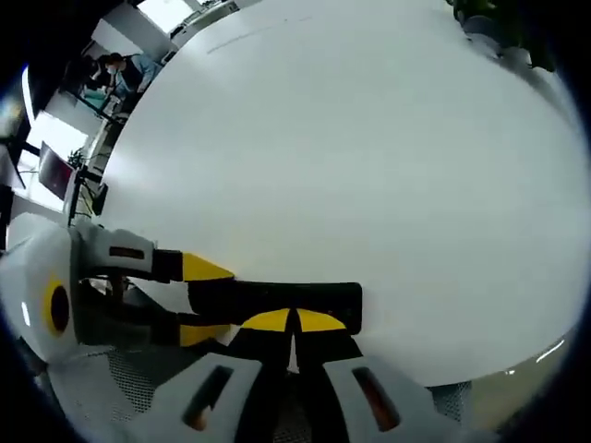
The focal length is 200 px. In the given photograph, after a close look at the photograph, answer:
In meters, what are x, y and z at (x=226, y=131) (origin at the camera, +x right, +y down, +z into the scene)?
(-0.082, -0.111, 0.210)

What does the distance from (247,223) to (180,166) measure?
0.493 ft

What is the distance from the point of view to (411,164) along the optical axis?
0.13 metres

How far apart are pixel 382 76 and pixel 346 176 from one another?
0.14 meters

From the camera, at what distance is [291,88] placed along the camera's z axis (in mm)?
192

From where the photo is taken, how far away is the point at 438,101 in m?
0.13

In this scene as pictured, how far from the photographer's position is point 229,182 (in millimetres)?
187

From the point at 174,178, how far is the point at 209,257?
13.4 centimetres

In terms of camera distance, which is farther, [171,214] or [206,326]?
[171,214]

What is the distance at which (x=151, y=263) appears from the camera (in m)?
0.09

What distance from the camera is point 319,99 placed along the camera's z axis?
17.4 centimetres

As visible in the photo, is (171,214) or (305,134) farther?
(171,214)

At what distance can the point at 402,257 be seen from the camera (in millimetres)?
121

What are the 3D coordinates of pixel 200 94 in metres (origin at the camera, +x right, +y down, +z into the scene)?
(-0.169, -0.231, 0.268)

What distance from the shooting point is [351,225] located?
5.47 inches

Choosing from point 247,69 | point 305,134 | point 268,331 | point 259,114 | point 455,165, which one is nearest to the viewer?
point 268,331

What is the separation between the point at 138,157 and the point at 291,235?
400 millimetres
